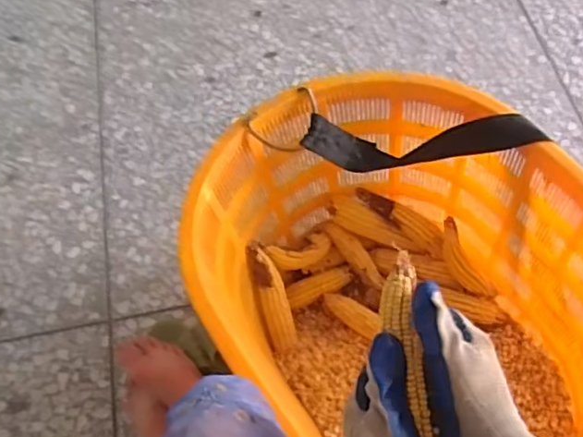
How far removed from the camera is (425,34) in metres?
1.40

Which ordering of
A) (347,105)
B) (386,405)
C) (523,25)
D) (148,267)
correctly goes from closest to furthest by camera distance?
(386,405), (347,105), (148,267), (523,25)

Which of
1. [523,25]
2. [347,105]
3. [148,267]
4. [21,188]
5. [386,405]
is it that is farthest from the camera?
[523,25]

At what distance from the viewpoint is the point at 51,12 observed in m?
1.57

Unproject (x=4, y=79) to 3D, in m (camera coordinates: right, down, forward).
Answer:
(-0.600, -0.280, 1.443)

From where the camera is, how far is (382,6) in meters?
1.47

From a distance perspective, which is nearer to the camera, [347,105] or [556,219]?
[556,219]

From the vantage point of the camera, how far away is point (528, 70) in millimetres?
1299

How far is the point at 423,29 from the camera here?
1410 millimetres

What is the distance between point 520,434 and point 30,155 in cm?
116.2

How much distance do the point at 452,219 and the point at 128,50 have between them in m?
0.87

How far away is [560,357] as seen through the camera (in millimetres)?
864

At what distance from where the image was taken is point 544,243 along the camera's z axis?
80.8 cm

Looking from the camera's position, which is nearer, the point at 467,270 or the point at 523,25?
the point at 467,270

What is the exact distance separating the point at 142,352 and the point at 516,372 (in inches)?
22.36

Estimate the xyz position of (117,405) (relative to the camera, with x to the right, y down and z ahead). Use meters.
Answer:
(-0.269, 0.298, 0.965)

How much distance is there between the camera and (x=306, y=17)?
1.48m

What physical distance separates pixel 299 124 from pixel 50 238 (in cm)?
56.9

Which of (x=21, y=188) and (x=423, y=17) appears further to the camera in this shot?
(x=423, y=17)

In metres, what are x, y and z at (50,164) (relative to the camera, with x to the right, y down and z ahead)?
(-0.458, -0.093, 1.276)

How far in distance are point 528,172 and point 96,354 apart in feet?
2.41

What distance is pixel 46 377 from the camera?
1.01 metres

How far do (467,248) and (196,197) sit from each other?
1.484 feet
